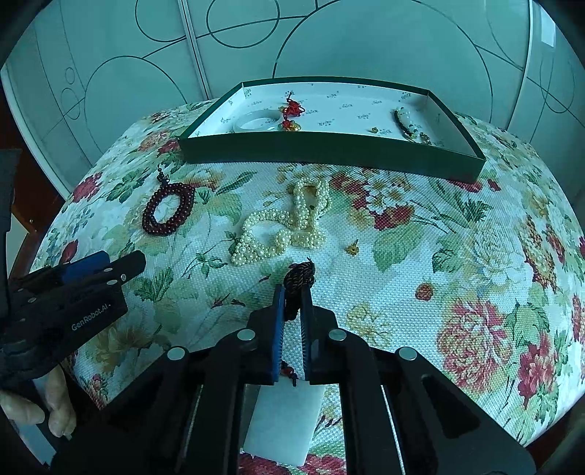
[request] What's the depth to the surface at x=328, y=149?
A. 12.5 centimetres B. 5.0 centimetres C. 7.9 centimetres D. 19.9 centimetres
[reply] D
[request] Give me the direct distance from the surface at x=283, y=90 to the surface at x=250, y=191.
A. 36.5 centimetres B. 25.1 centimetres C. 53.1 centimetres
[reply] B
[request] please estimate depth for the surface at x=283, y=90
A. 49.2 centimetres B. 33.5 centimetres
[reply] B
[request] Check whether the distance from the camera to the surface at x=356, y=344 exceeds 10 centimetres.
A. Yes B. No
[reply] B
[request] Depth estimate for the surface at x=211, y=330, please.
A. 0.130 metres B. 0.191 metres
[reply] A
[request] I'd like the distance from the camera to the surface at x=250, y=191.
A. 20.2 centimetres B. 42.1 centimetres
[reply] A
